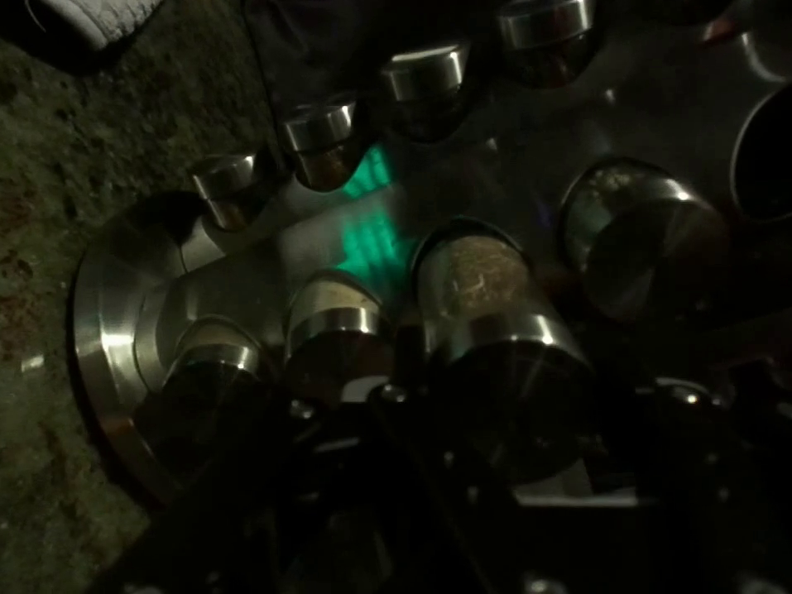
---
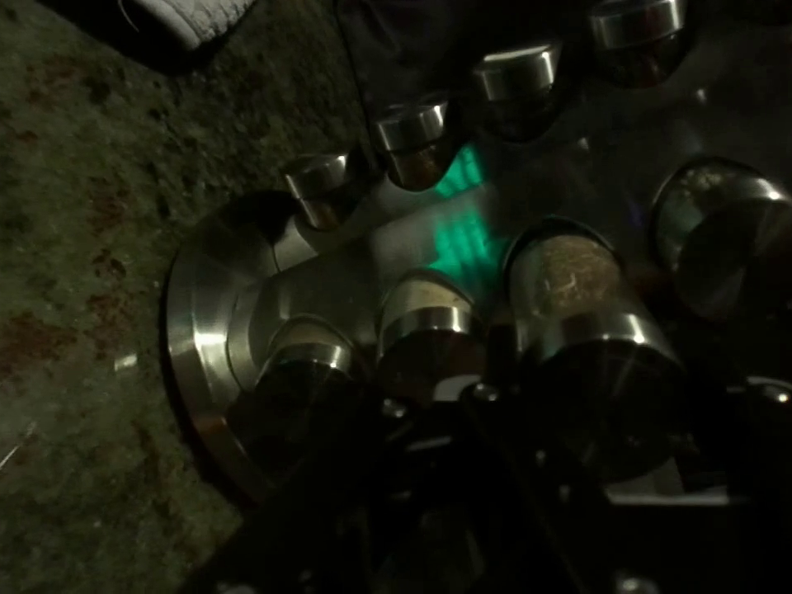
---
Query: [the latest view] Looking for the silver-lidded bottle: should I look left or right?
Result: Right
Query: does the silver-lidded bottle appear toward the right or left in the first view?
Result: Right
